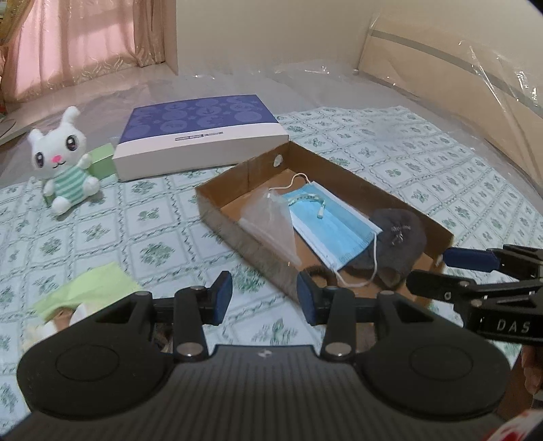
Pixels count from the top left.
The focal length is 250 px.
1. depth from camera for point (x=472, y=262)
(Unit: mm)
165
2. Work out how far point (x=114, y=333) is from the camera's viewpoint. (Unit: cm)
5.9
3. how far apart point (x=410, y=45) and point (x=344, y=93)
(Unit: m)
0.761
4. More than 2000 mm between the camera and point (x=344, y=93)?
No
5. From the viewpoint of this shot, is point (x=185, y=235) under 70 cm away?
Yes
